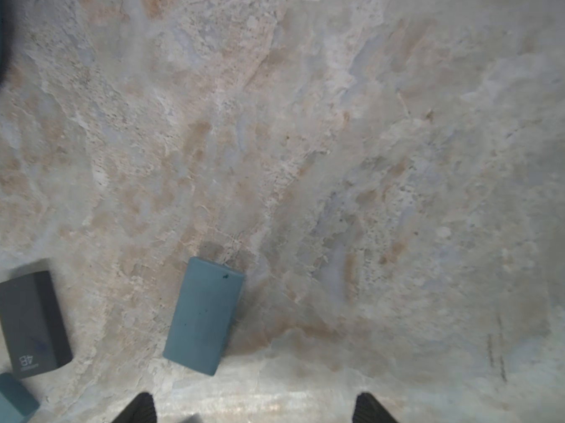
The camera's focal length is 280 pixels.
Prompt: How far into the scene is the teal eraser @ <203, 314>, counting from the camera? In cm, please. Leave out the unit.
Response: 12.3

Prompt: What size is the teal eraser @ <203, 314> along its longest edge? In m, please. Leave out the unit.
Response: 0.045

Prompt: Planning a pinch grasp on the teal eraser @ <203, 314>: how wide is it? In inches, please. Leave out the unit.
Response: 1.0

